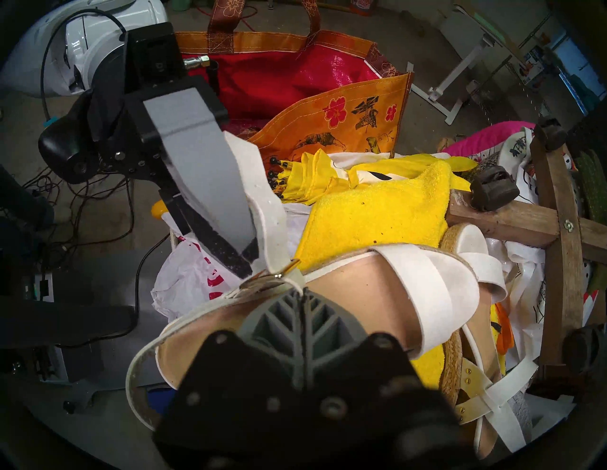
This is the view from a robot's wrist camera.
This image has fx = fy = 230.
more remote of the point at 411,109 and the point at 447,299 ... the point at 411,109
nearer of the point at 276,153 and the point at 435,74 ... the point at 276,153
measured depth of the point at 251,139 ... 22.6 centimeters
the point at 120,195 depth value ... 102.0 centimeters
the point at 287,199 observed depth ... 27.1 centimeters
